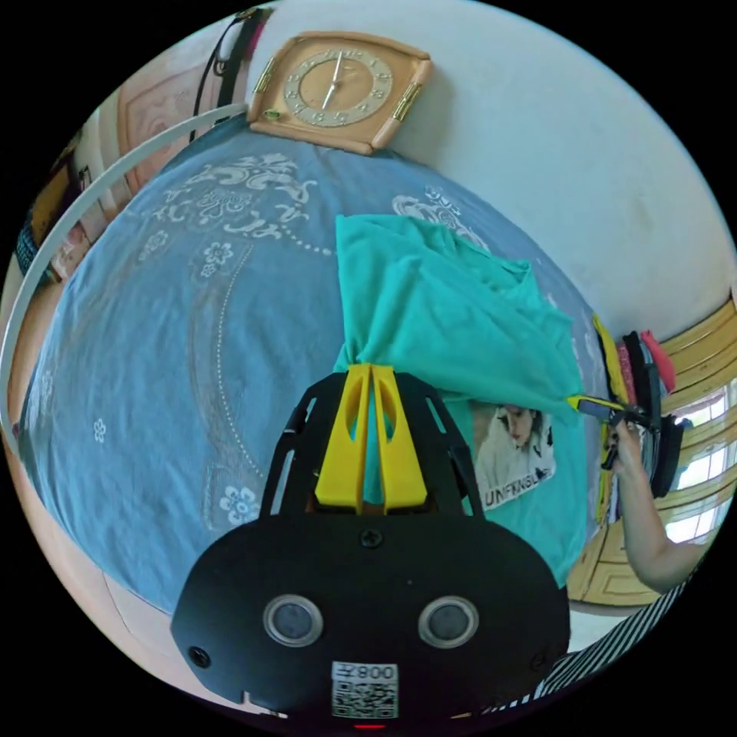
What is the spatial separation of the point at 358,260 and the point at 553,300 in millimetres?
662

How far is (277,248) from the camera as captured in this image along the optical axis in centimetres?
24.0

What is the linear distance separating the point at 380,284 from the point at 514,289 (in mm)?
344

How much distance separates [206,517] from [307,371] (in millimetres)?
178

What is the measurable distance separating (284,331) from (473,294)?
0.925 feet

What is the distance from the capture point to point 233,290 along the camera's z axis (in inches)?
8.16

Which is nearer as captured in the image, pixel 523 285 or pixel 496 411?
pixel 496 411

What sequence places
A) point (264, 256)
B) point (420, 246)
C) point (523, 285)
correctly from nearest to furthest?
1. point (264, 256)
2. point (420, 246)
3. point (523, 285)

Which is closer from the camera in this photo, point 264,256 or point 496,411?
point 264,256

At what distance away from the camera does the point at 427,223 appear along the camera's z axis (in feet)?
1.083

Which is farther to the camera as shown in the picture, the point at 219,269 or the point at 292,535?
the point at 219,269

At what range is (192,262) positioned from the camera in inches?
7.68

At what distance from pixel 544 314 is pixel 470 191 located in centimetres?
50.4

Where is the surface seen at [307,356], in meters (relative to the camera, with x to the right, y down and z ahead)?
(-0.068, -0.019, 0.217)

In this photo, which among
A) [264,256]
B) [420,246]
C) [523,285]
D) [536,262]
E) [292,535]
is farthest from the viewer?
[536,262]

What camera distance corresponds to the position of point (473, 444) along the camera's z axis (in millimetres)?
256

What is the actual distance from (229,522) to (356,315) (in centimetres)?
25.1

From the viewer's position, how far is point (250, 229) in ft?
0.770

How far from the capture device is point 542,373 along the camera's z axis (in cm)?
33.9

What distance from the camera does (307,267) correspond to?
0.247m

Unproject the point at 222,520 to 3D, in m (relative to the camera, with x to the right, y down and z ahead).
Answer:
(-0.139, 0.135, 0.142)

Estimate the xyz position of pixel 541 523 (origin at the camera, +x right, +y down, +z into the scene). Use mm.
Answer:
(303, 266, 255)

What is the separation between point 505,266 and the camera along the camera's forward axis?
410mm
